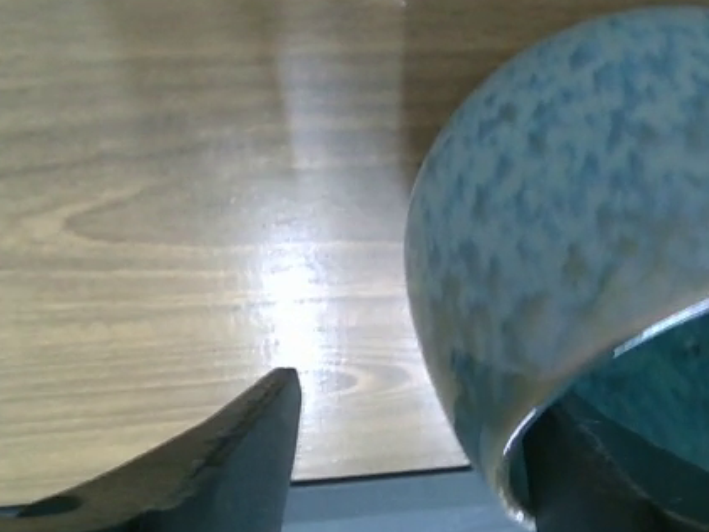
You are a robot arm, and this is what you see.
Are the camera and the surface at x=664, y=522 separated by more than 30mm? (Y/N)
Y
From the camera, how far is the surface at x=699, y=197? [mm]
89
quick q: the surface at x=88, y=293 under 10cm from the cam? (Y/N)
N
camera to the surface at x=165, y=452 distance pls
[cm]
9.6
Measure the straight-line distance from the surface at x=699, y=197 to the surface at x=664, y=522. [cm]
4.9
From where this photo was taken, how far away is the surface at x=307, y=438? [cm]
25.3
